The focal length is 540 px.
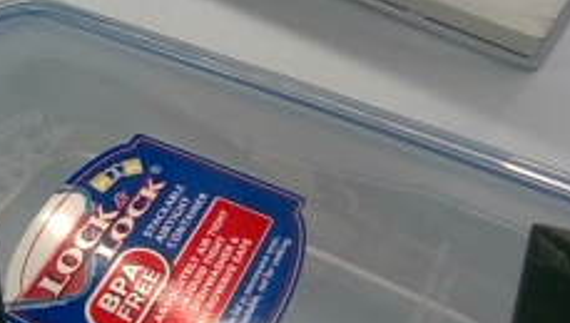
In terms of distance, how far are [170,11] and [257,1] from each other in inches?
1.78

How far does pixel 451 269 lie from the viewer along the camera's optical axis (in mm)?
195

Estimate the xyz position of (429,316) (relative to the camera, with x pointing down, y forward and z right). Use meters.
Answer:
(0.052, 0.183, 0.047)

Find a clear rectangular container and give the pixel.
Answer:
(377,165)

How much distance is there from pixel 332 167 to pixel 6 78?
152mm

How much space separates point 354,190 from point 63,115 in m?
0.126

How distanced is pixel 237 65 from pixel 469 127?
10.4 cm

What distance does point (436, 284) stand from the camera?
0.627 ft

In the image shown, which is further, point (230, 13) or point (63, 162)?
point (230, 13)

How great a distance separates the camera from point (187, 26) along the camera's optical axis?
0.270 m

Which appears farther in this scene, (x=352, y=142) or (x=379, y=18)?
(x=379, y=18)

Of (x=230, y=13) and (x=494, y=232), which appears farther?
(x=230, y=13)

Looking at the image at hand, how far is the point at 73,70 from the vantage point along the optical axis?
244 mm

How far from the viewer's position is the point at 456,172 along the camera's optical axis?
22.4 cm

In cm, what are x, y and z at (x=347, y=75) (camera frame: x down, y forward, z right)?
(-3.8, 25.5, 2.7)

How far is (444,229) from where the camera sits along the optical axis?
20.6cm

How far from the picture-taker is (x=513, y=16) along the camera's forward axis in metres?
0.268

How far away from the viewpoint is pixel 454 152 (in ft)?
0.757
